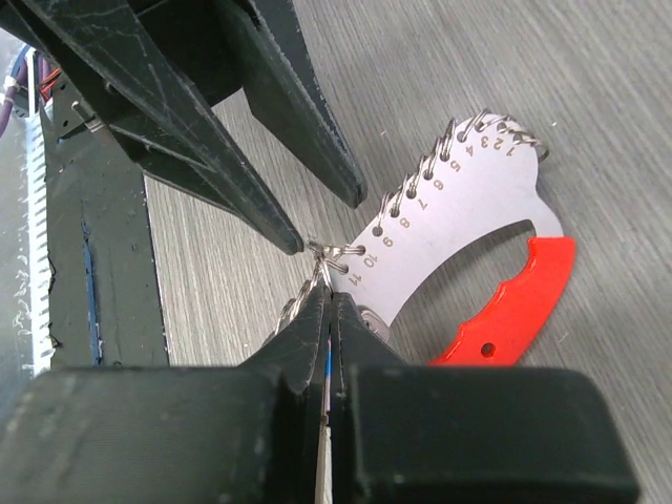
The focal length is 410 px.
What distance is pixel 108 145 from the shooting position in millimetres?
320

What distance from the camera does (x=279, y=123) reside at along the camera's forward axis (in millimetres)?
155

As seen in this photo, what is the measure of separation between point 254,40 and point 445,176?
0.087m

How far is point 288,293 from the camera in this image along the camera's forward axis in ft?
0.753

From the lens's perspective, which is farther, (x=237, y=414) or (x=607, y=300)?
(x=607, y=300)

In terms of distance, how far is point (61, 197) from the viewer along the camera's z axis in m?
0.328

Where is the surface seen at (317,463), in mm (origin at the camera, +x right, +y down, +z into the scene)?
(-3, 35, 68)

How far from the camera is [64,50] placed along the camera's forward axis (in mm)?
118

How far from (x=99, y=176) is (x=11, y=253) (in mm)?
109

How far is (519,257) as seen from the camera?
186 millimetres

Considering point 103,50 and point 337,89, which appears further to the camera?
point 337,89

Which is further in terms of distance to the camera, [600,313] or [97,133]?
[97,133]

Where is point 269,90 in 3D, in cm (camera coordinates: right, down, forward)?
(-2.4, -5.6, 14.3)

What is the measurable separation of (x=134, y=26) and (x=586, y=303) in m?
0.189

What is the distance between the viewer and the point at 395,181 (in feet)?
0.716

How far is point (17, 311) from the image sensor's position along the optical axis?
0.321 m

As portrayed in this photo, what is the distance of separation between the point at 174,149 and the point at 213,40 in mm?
49

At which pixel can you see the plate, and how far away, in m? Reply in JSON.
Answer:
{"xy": [462, 231], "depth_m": 0.168}
